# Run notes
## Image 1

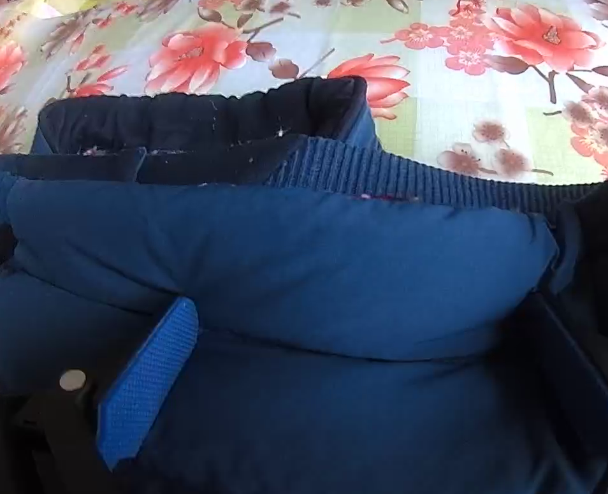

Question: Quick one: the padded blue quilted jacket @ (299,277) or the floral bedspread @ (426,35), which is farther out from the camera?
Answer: floral bedspread

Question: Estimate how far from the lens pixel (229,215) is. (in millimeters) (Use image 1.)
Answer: 109

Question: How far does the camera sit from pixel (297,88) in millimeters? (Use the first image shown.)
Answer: 169

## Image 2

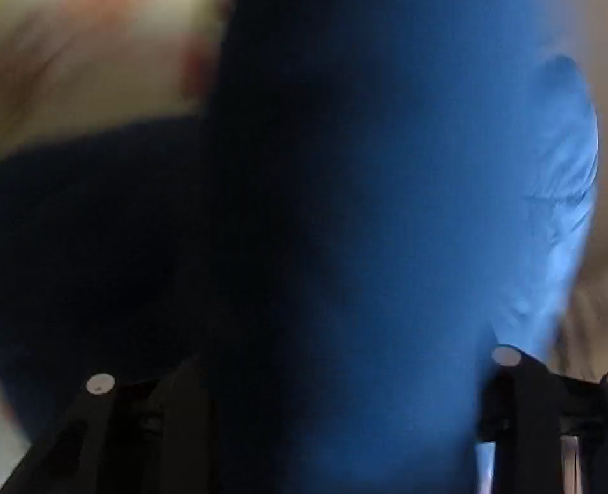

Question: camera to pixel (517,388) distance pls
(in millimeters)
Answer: 69

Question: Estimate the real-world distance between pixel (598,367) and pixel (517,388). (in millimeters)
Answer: 832

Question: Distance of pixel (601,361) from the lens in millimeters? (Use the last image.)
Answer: 652

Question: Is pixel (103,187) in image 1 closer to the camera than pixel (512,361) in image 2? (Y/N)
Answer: N

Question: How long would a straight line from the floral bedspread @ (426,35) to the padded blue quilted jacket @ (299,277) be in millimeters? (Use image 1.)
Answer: 184

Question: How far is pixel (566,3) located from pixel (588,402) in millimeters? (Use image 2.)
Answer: 1311

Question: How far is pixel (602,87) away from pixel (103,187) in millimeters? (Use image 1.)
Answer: 254

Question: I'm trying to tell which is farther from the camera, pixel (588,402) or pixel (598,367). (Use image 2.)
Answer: pixel (598,367)

